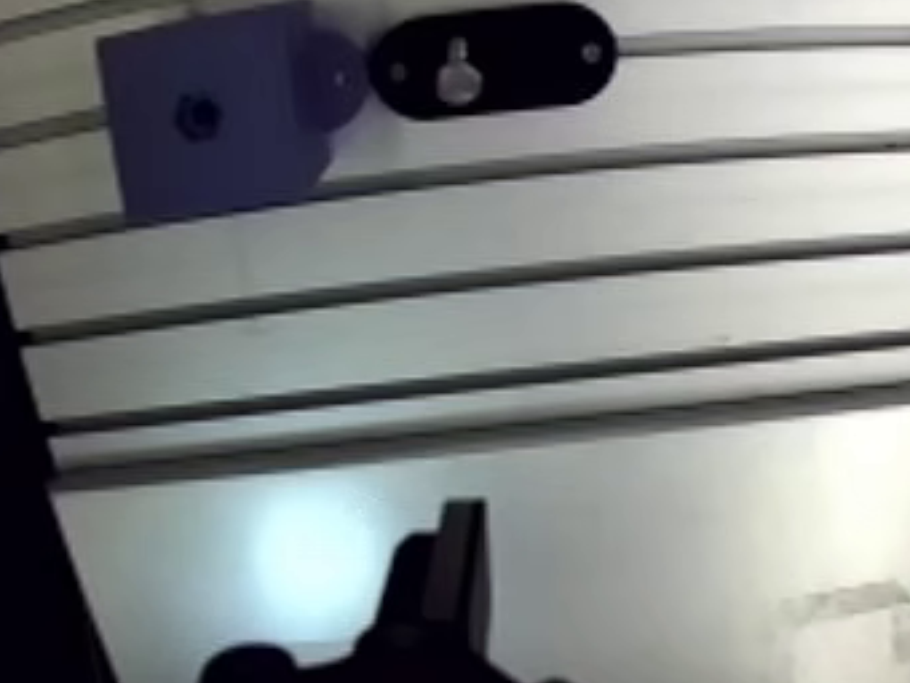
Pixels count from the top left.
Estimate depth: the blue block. Approx. 14.6 inches
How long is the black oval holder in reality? Approx. 4.2 inches
